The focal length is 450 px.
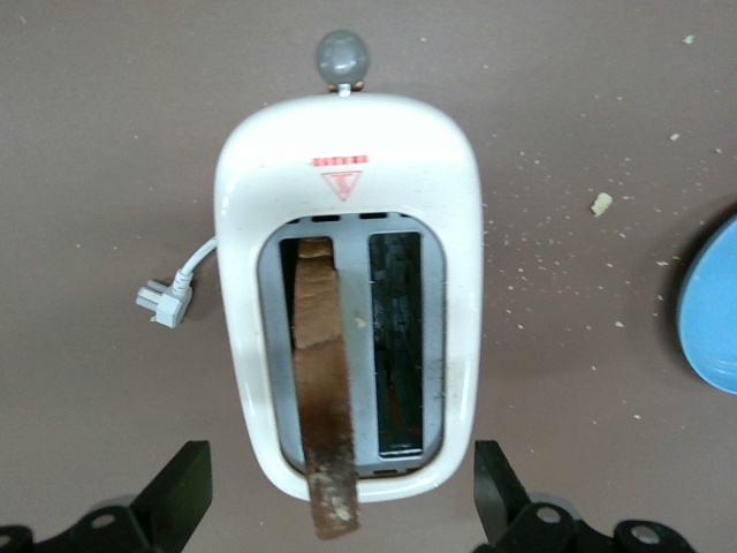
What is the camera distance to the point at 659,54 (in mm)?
335

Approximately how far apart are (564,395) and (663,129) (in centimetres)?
24.9

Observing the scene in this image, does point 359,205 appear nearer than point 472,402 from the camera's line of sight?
Yes

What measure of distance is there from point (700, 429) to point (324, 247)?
45.8cm

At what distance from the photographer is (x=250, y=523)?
0.466 metres

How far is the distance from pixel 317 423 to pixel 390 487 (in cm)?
12.4

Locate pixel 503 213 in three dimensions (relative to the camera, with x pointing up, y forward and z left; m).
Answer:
(0.056, 0.370, -0.109)

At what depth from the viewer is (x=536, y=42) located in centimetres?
32.8

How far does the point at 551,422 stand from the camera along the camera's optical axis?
441 millimetres

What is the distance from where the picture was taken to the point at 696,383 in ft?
1.423

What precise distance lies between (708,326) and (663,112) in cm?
20.0

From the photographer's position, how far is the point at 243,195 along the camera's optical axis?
195 mm

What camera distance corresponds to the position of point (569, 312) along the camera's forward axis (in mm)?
402

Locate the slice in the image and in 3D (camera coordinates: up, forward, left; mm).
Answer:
(323, 370), at (-32, 159, 18)

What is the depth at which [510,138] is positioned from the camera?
0.350 m

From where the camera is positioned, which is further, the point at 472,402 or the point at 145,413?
the point at 145,413

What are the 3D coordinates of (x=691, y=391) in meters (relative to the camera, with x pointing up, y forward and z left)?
(-0.108, 0.437, -0.315)
